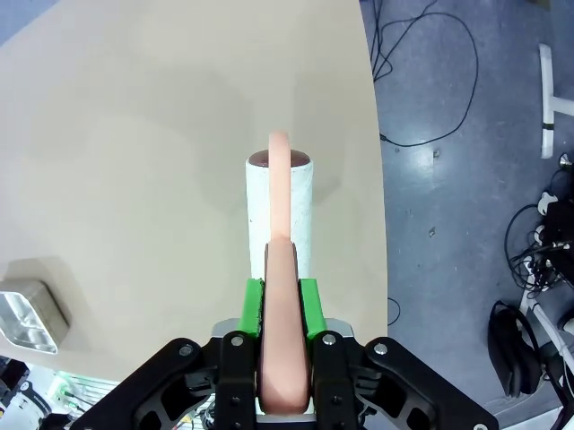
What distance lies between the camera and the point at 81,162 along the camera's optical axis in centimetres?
33.5

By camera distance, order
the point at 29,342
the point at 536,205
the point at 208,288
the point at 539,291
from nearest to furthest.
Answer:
the point at 208,288
the point at 29,342
the point at 536,205
the point at 539,291

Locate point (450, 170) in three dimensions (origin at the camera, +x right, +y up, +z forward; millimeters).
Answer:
(660, 202, 1199)

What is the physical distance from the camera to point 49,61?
0.28 meters

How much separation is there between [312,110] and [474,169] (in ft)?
3.83

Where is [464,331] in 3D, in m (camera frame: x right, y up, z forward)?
(0.962, -0.612, 1.526)

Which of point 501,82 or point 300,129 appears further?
point 501,82

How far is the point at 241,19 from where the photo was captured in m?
0.27

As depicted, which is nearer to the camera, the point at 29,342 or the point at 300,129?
the point at 300,129

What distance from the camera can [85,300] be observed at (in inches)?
16.69

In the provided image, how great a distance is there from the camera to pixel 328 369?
9.3 cm

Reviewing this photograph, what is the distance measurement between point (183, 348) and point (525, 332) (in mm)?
2022

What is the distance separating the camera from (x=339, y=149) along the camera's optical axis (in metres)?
0.32

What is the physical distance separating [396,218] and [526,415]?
248.0cm

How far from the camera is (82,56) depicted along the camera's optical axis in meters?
0.28

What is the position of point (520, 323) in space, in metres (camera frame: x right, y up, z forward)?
(1.303, -0.582, 1.424)

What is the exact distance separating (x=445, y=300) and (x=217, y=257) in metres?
1.42

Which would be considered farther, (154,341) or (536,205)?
(536,205)

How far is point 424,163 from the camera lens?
47.15 inches

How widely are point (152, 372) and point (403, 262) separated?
1.41 m

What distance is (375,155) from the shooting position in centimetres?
31.4

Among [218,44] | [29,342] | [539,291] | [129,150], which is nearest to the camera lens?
[218,44]

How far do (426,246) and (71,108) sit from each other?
136.8 centimetres
